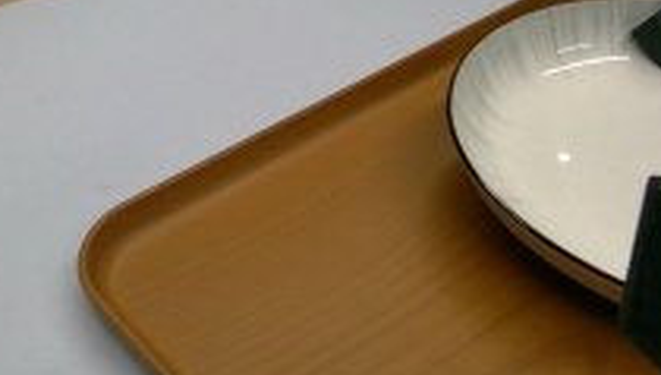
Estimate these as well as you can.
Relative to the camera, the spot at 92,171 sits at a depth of 0.284m.
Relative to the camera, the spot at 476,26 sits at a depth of 0.377m.
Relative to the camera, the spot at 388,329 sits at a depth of 0.227m.
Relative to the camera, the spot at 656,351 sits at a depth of 0.091m.
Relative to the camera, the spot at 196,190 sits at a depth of 0.269m.
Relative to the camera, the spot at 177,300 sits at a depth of 0.228m.
